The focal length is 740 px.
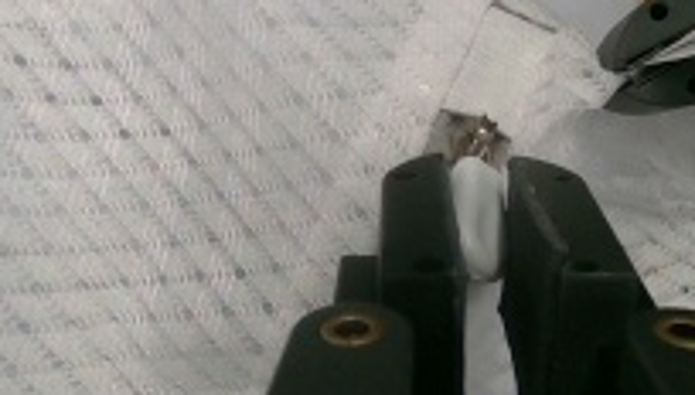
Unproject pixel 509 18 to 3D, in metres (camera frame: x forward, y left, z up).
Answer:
(0.133, -0.029, 0.032)

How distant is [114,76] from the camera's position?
141mm

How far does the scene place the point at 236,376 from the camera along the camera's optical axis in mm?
138

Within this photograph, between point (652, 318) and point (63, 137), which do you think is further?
point (63, 137)

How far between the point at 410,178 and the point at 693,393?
5.1 centimetres

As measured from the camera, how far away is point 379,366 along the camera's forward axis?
0.229 feet

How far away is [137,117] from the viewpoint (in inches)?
5.54

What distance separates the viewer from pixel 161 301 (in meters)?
0.140

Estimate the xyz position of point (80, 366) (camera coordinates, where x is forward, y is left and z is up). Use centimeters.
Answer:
(13.6, 4.7, -3.0)

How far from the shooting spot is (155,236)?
141 mm

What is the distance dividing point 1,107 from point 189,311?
0.050 metres

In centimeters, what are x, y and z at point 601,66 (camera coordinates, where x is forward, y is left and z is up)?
(13.4, -4.7, 2.4)

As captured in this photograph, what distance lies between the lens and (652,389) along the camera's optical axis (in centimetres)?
6.5

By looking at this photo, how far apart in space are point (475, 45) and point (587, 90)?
0.023 metres

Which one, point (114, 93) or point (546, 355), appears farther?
point (114, 93)

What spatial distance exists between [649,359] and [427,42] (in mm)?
77

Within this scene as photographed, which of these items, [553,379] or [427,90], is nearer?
[553,379]

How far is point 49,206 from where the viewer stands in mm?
140

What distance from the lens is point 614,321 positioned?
0.252 feet

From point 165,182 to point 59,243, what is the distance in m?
0.022
